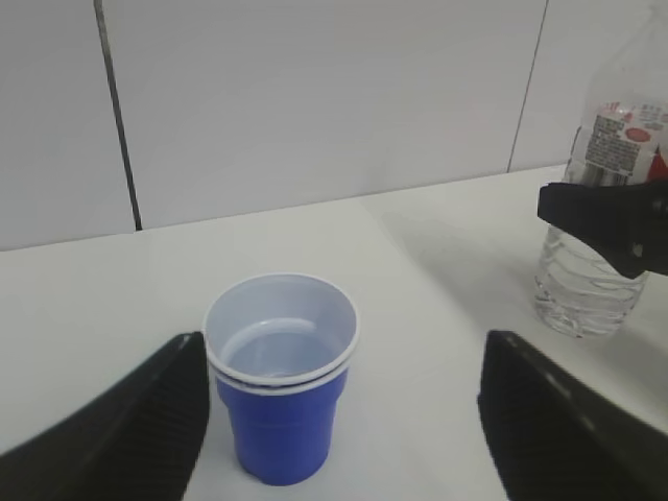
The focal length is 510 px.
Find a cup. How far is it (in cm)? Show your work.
Position in the image: (282, 333)
Edge pixels: (264, 276), (320, 465)
Size in the image = √((320 - 264)² + (465 - 276)²) = 197 px
Physical size ≈ 9.7 cm
Distance = focal length · physical size / size in the image = 510 · 9.7 / 197 = 25.1 cm
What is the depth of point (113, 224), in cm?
43.0
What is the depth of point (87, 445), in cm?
7.2
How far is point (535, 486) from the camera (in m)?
0.086
